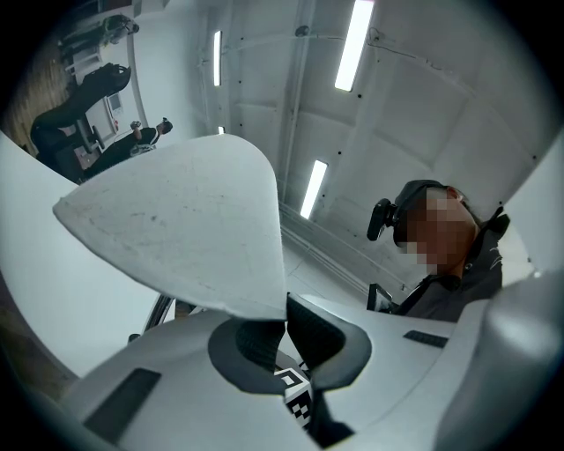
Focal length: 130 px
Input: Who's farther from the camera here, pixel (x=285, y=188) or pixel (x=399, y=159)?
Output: pixel (x=285, y=188)
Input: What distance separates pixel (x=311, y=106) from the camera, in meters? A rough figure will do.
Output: 1.9
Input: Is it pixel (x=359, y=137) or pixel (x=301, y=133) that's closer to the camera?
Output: pixel (x=359, y=137)
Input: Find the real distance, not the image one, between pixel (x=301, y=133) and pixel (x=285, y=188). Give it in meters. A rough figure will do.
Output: 1.5
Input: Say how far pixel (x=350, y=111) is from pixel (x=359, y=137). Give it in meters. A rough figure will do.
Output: 0.5
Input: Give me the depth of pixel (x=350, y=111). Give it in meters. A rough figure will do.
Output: 1.7
